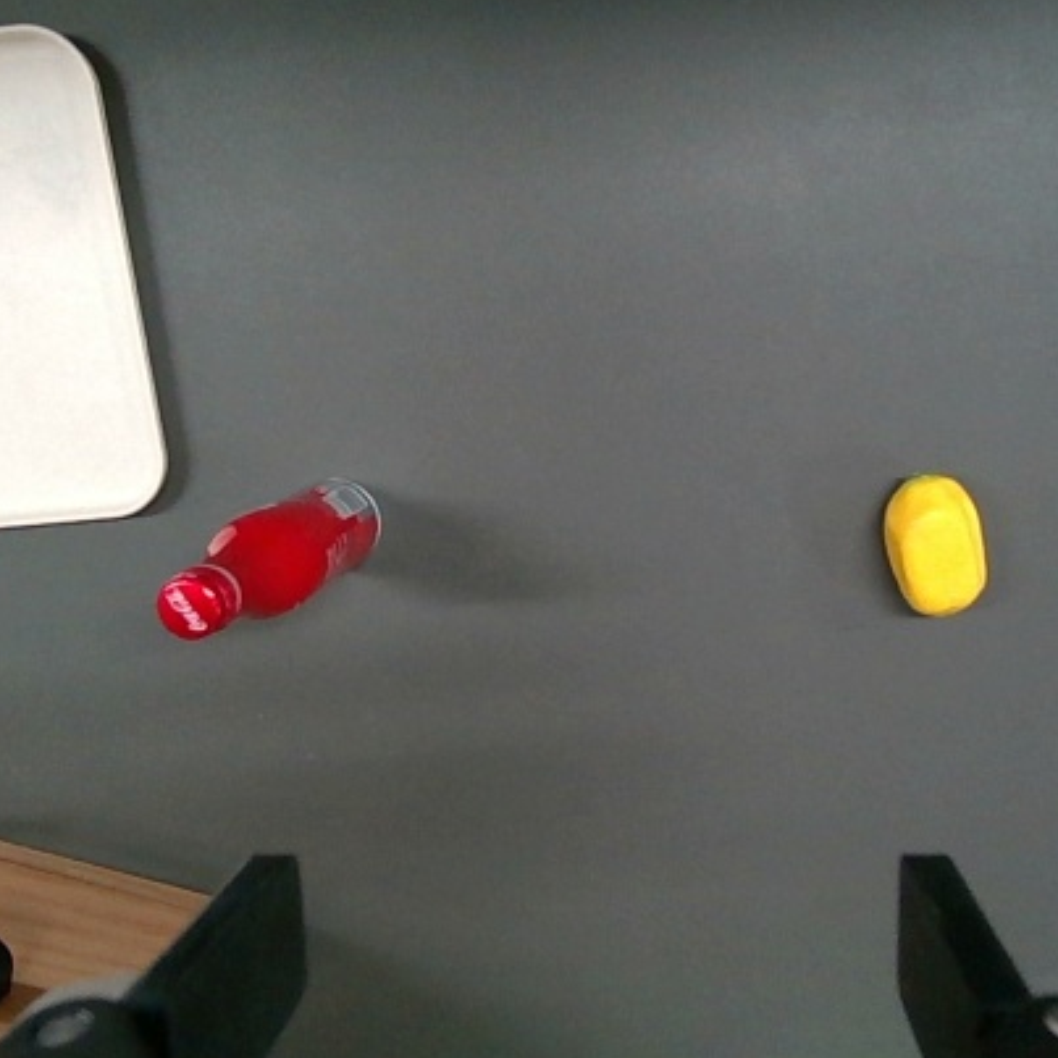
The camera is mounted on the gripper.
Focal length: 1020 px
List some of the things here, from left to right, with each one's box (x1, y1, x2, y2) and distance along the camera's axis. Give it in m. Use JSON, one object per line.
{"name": "red bottle", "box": [158, 478, 381, 641], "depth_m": 0.459}
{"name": "yellow plastic object", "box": [885, 475, 987, 617], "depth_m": 0.562}

